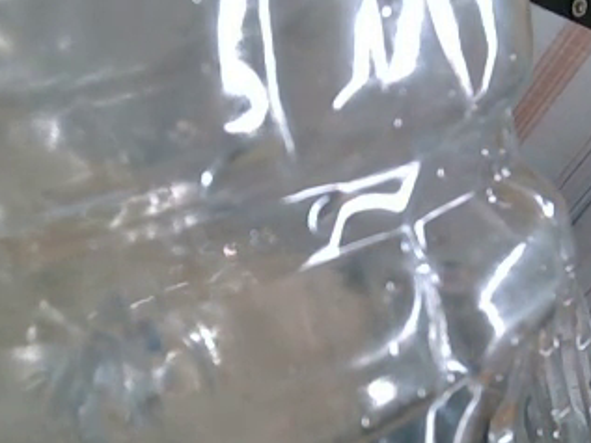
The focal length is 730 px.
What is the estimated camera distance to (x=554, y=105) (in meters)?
0.673

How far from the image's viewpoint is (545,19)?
630 millimetres

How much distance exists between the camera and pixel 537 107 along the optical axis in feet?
2.214

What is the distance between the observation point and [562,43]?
25.19 inches

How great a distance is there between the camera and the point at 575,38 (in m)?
0.635

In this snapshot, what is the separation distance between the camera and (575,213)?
0.733 metres
